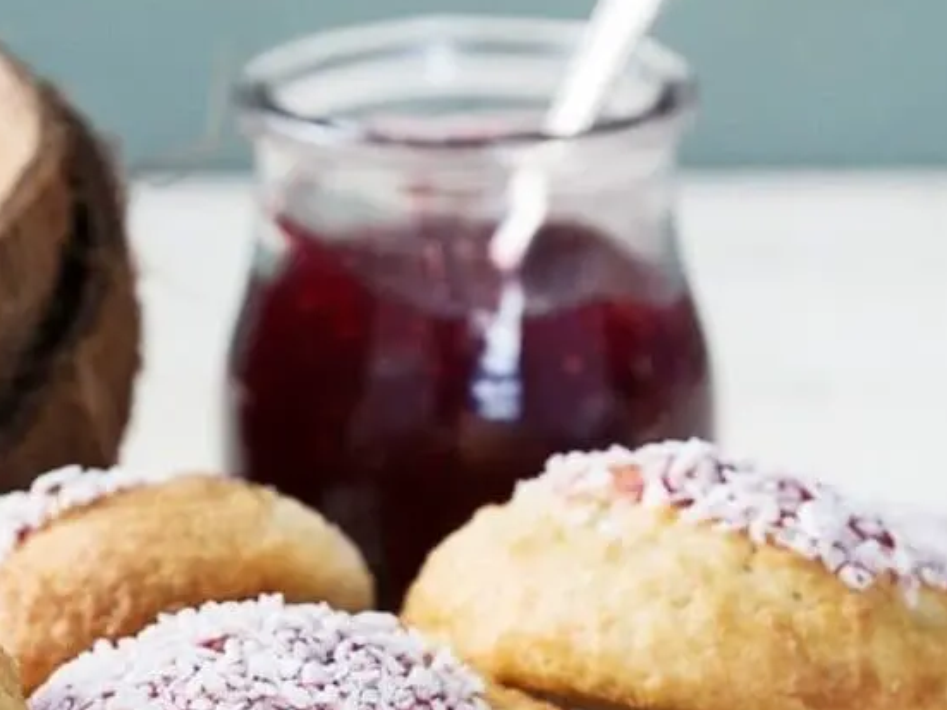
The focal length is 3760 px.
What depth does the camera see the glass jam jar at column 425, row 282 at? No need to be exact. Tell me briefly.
0.61 meters.
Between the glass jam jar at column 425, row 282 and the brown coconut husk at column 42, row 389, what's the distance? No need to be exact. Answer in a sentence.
That's roughly 0.07 meters.
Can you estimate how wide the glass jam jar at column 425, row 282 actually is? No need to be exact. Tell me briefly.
Roughly 0.08 meters.
